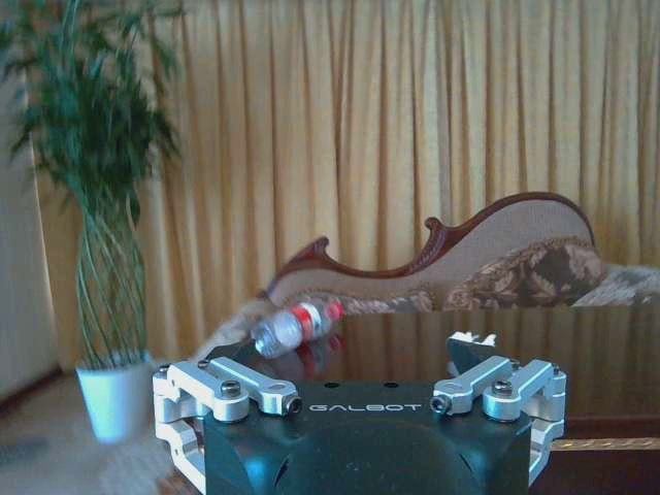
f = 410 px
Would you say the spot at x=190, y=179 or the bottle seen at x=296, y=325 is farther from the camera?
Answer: the spot at x=190, y=179
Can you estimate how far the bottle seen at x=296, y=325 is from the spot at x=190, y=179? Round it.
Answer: 2.1 m
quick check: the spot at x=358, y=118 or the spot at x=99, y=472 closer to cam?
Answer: the spot at x=99, y=472
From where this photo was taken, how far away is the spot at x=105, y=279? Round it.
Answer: 2.0 m
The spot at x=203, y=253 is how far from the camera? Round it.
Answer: 2.6 m
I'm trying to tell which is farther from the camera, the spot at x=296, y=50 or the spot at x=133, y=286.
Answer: the spot at x=296, y=50
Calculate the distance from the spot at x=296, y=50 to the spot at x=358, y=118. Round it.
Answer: 0.6 m
